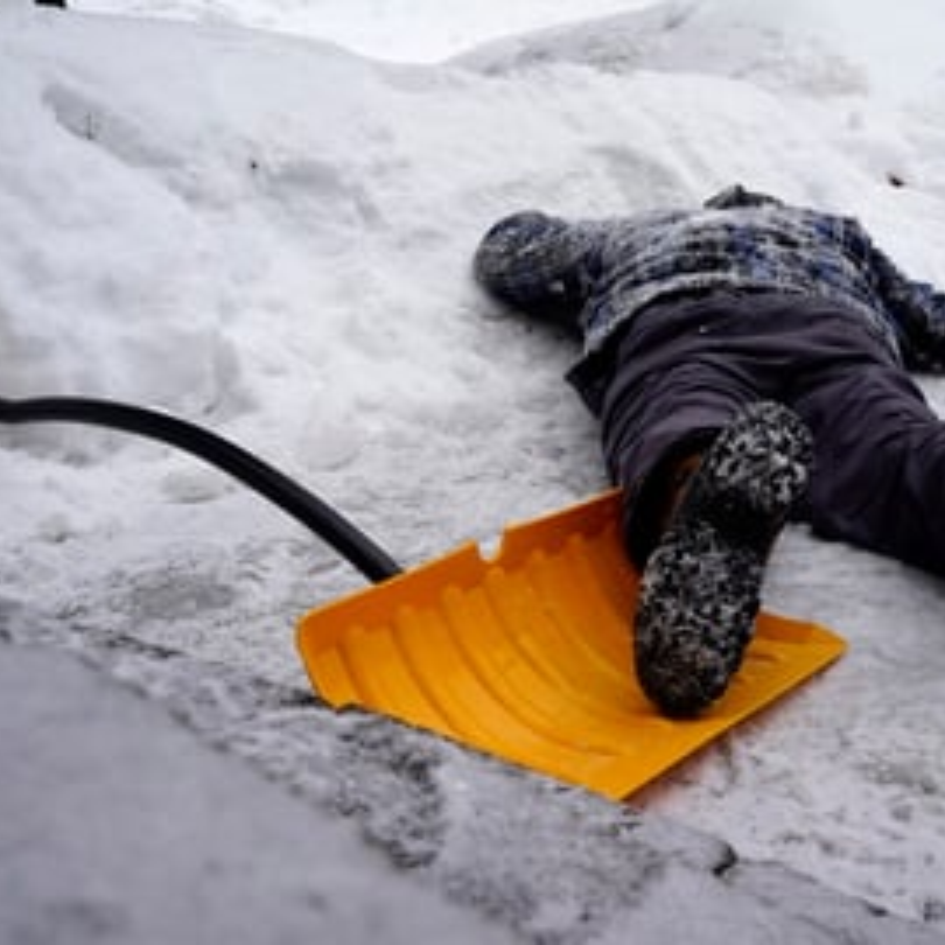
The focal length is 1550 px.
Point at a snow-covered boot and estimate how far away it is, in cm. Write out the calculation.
Position in the image: (719, 558)
Edge pixels: (659, 708), (778, 404)
Size in the image = √((778 − 659)² + (708 − 404)²) = 326 px
Physical size ≈ 34.9 cm
Depth = focal length × physical size / size in the image = 1550 × 34.9 / 326 = 165.9 cm
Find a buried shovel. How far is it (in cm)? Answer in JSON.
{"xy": [442, 614], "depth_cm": 175.9}
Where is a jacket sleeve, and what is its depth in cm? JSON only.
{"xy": [943, 320], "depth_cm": 273.5}
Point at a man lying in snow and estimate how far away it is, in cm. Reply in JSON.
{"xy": [845, 439], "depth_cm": 207.7}
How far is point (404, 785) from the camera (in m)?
0.94
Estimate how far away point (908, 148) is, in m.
3.76
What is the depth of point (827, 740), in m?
1.66
